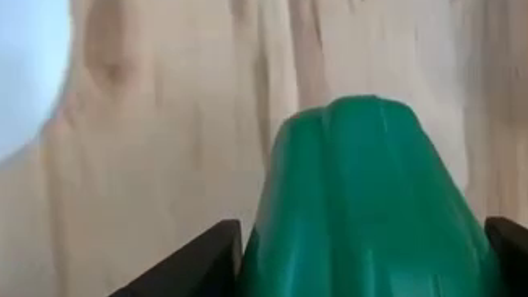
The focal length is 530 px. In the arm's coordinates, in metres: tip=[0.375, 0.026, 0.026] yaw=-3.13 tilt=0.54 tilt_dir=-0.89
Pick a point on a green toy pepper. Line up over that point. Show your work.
Green toy pepper: pixel (371, 289)
Where the gripper would land: (370, 241)
Offset right in the image ~ 0.008 m
Offset up in the image ~ -0.004 m
Image right, in the arm's axes = (cos(yaw), sin(yaw)) = (cos(-3.13), sin(-3.13)) = (-1.000, -0.012)
Image up, in the arm's axes = (-sin(yaw), cos(yaw)) = (0.012, -1.000)
Move = offset right * image right + offset up * image up = 0.008 * (-1.000, -0.012) + (-0.004) * (0.012, -1.000) = (-0.008, 0.004) m
New position = tip + move = (0.375, 0.026) + (-0.008, 0.004) = (0.367, 0.030) m
Distance to move = sqrt((-0.008)**2 + 0.004**2) = 0.009 m
Lined up to begin with (within 0.02 m)? 0.009 < 0.02, so yes
